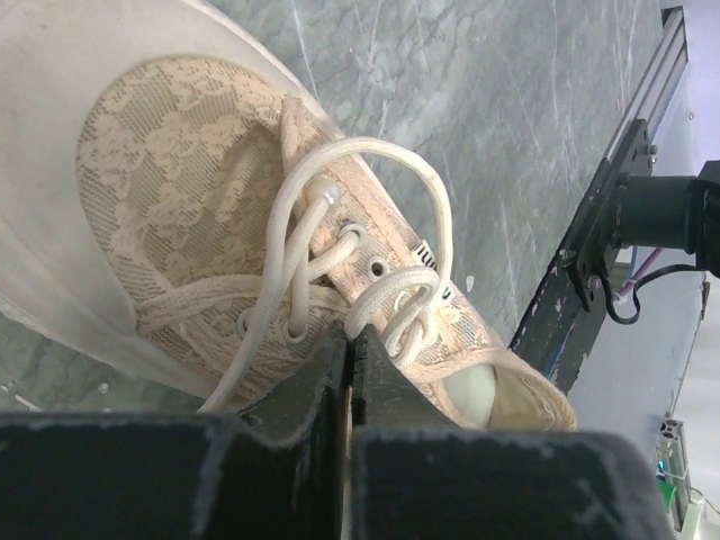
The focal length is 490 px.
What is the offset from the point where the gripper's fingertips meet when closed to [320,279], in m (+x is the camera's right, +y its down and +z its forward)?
(-0.011, -0.015, -0.001)

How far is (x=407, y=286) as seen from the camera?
155mm

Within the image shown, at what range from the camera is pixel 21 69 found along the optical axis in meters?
0.09

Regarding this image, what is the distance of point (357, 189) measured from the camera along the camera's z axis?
0.15 metres

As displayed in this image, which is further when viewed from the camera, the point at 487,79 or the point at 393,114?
the point at 487,79

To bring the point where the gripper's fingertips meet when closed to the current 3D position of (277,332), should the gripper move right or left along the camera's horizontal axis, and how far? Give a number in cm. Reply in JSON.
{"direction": "left", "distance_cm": 2.1}

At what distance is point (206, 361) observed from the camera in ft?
0.40

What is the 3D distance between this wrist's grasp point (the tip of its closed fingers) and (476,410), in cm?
7.6

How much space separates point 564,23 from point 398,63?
0.19m

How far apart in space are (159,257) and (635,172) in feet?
1.54

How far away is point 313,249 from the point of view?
0.14 metres

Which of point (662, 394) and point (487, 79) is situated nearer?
point (487, 79)

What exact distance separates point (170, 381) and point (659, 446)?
80.7 cm

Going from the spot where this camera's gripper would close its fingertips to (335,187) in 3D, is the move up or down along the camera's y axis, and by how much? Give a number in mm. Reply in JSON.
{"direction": "up", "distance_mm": 42}

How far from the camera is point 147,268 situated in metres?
0.11

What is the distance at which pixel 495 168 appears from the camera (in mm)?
297

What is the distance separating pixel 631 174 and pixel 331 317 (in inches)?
16.41

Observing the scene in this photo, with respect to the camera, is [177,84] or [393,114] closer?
[177,84]

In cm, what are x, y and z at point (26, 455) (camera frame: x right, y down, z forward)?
(-2.3, 1.3, 3.3)

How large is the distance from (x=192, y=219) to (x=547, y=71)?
0.29 meters

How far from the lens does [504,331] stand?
1.073 ft

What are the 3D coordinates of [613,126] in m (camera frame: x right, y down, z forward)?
(0.230, -0.130, 0.431)

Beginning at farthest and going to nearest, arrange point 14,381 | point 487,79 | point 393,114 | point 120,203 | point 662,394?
point 662,394 → point 487,79 → point 393,114 → point 14,381 → point 120,203

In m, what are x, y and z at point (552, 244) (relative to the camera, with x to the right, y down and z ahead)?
(0.147, -0.019, 0.366)

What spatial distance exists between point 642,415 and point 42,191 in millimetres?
718

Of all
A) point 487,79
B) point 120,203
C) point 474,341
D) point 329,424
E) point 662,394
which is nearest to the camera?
point 329,424

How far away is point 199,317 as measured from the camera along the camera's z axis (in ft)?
0.39
